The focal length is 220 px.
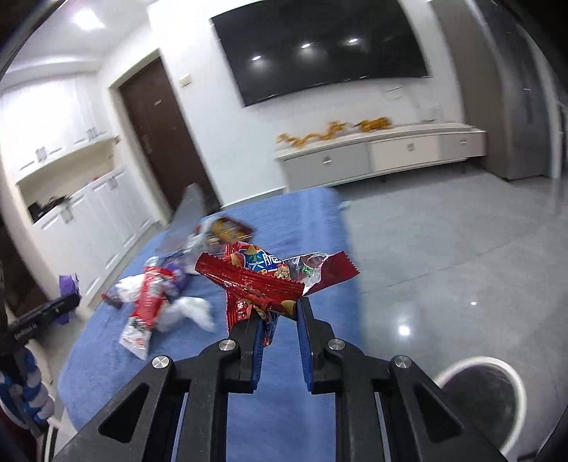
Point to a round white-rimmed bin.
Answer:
(486, 398)

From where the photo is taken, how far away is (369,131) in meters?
1.327

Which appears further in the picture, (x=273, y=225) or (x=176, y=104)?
(x=176, y=104)

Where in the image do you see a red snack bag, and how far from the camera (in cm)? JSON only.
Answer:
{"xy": [263, 281], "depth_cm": 11.6}

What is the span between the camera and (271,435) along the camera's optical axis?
5.58 inches

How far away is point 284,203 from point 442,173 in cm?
169.2

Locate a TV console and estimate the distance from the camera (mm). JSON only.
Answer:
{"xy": [380, 156], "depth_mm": 1314}

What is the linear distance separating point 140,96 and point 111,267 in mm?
1952

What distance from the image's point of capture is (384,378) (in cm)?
6.3

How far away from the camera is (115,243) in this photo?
1735 mm

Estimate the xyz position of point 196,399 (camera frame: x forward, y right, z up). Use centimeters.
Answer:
(5.0, -2.5, -4.5)

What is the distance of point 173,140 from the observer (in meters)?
2.051

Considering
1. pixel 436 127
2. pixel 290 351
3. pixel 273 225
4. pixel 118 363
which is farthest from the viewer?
pixel 436 127

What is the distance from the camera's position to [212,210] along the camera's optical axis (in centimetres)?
204.3

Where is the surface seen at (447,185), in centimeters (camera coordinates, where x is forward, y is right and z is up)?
(122.9, 124.3, 46.1)

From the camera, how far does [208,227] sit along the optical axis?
1.252 ft

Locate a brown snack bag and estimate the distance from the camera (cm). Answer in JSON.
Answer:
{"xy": [231, 227], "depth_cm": 40.6}

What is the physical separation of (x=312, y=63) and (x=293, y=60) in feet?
0.449

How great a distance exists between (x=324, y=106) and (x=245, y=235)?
1.455 meters

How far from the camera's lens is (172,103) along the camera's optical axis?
1.797m

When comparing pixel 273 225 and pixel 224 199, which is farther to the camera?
pixel 224 199
